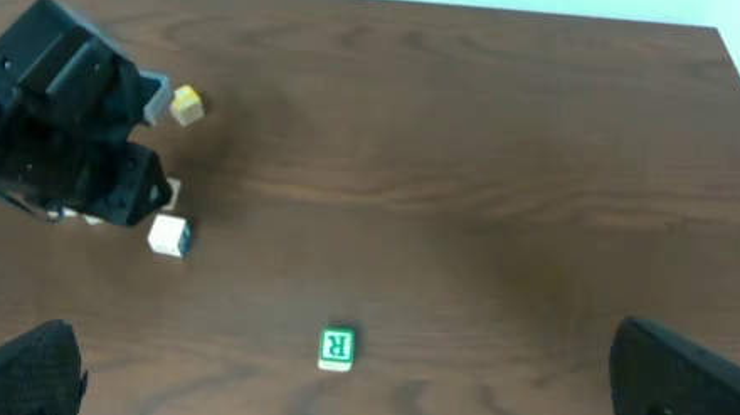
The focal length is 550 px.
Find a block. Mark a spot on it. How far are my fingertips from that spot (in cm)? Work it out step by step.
Where the fingertips would meet: at (335, 362), depth ≈ 9.5 cm
Block: at (338, 338), depth ≈ 49.3 cm
Ahead = object depth - fingertip depth = 49.3 - 9.5 = 39.8 cm
Right of the fingertips ≈ 0.3 cm
Down from the fingertips ≈ 12.5 cm
Straight-line distance = √(ahead² + right² + down²) = √(39.8² + 0.3² + 12.5²) = 41.7 cm
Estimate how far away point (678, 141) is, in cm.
67.7
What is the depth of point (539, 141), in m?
0.666
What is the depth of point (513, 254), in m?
0.581
